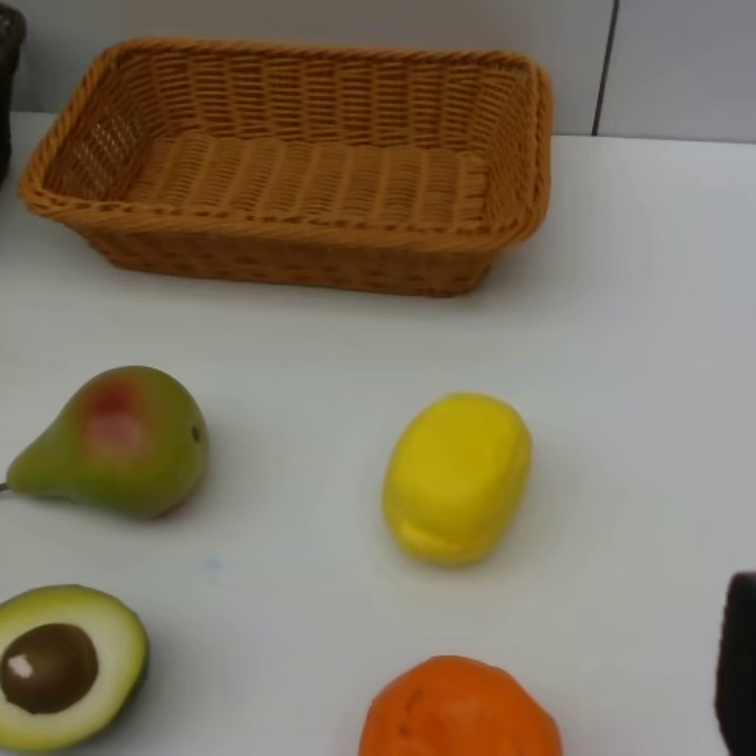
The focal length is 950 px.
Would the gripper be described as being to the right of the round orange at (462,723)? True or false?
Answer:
False.
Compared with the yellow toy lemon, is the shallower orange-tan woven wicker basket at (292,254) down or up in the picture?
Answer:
Up.
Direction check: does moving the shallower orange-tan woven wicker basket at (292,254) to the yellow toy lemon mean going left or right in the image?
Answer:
Right.
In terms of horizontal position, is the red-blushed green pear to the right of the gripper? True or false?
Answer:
False.
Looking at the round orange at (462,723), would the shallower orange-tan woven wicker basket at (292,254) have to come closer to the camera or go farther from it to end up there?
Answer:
Closer.
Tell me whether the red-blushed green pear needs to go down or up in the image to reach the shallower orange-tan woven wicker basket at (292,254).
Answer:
Up.
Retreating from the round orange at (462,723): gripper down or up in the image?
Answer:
Up.
